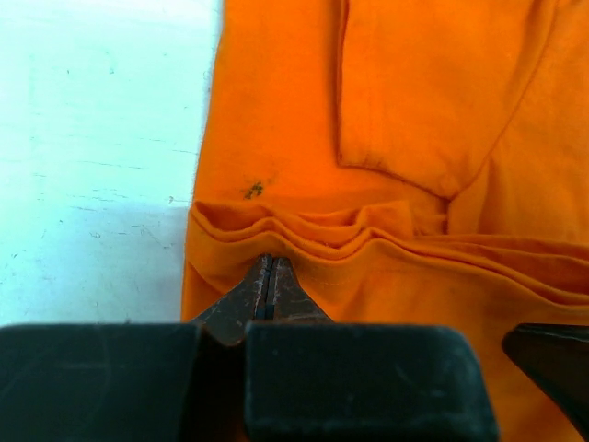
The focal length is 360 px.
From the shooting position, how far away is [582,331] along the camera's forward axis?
134mm

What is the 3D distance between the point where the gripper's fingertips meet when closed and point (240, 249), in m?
0.016

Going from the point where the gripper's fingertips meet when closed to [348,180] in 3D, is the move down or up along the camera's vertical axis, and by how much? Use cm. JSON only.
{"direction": "up", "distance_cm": 3.7}

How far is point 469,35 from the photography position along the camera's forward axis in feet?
0.598

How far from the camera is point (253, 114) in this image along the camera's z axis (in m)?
0.165

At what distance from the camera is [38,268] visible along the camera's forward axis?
152 mm

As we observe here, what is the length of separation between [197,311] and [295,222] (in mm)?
57

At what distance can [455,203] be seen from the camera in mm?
171

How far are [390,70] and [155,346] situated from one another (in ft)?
0.568

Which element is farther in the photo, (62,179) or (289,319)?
(62,179)

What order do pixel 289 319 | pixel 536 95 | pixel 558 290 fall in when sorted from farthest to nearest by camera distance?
1. pixel 536 95
2. pixel 558 290
3. pixel 289 319

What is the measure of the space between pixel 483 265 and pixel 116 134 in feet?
0.558

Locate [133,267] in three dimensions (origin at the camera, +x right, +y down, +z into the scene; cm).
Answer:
(-6.8, 1.9, 15.9)

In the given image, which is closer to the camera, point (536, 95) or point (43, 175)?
point (43, 175)

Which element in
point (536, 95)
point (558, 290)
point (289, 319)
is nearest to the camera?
point (289, 319)

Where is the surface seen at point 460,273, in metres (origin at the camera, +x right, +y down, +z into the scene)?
(0.074, 0.021, 0.154)

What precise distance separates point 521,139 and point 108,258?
0.673ft

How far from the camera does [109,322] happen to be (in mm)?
156

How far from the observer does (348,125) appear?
0.164m

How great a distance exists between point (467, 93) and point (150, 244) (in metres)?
0.170

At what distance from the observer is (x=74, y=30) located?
0.523 ft

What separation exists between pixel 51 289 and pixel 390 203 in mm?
151

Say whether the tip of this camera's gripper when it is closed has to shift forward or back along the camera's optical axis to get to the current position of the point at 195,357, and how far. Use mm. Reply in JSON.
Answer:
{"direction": "back", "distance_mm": 109}

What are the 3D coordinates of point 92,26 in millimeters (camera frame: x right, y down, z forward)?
(-88, -89, 161)

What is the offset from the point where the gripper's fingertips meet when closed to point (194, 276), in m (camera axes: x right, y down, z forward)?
(-0.035, 0.006, 0.006)

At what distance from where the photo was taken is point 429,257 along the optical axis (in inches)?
6.03

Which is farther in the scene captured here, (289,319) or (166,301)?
(166,301)
